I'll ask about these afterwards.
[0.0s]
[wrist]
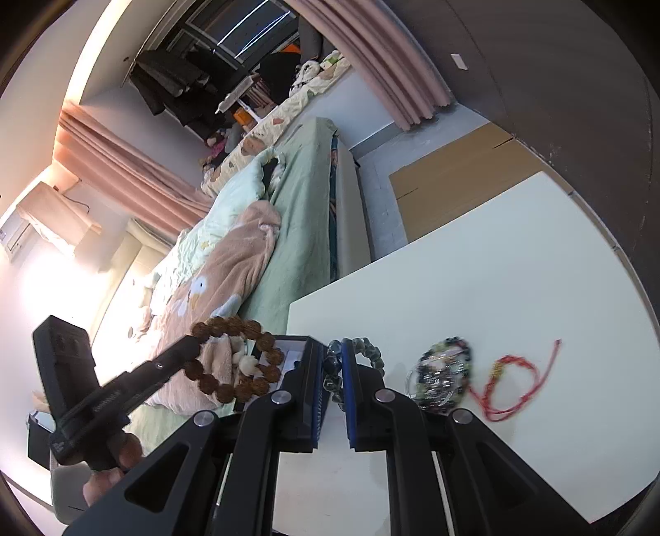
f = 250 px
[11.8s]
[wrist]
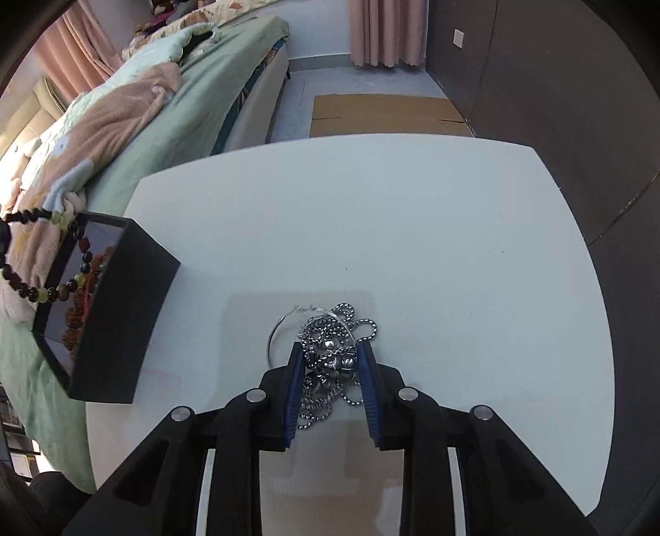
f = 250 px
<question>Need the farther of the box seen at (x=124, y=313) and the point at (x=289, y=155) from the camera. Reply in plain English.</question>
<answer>Given the box seen at (x=124, y=313) and the point at (x=289, y=155), the farther one from the lens is the point at (x=289, y=155).</answer>
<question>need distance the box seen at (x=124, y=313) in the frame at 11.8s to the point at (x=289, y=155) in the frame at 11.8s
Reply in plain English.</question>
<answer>Measured point to point, the box seen at (x=124, y=313) in the frame at 11.8s and the point at (x=289, y=155) in the frame at 11.8s are 0.176 m apart.</answer>
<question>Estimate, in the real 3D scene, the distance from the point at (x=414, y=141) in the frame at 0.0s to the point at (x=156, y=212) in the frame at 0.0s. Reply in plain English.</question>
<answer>The 3D distance between the point at (x=414, y=141) in the frame at 0.0s and the point at (x=156, y=212) in the frame at 0.0s comes to 2.211 m.</answer>
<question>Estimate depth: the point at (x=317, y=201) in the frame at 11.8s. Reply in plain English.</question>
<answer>Along the camera's viewing axis, the point at (x=317, y=201) in the frame at 11.8s is 0.173 m out.</answer>
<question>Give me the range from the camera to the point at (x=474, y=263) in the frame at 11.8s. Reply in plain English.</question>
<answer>The depth of the point at (x=474, y=263) in the frame at 11.8s is 0.142 m.</answer>
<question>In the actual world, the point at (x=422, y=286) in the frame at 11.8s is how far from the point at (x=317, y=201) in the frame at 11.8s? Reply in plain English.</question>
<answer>distance from the point at (x=422, y=286) in the frame at 11.8s to the point at (x=317, y=201) in the frame at 11.8s is roughly 0.092 m</answer>
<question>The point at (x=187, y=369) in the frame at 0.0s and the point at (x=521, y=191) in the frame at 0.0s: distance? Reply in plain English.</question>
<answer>A string stretched from the point at (x=187, y=369) in the frame at 0.0s to the point at (x=521, y=191) in the frame at 0.0s would measure 0.404 m.</answer>
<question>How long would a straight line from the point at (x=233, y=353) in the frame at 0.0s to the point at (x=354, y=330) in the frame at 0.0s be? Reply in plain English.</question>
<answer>The direct distance between the point at (x=233, y=353) in the frame at 0.0s and the point at (x=354, y=330) in the frame at 0.0s works out to 0.268 m.</answer>
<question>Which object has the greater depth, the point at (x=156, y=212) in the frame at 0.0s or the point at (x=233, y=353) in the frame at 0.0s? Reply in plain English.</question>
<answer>Measured from the camera, the farther of the point at (x=156, y=212) in the frame at 0.0s and the point at (x=233, y=353) in the frame at 0.0s is the point at (x=156, y=212) in the frame at 0.0s.</answer>
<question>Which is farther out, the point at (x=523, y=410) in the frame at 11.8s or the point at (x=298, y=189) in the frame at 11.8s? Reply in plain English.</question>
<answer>Comparing how far the point at (x=523, y=410) in the frame at 11.8s and the point at (x=298, y=189) in the frame at 11.8s are from the camera, the farther is the point at (x=298, y=189) in the frame at 11.8s.</answer>
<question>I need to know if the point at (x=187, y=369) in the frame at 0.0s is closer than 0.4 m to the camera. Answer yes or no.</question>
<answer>Yes.</answer>
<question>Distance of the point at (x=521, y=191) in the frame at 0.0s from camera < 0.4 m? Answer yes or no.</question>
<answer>Yes.</answer>
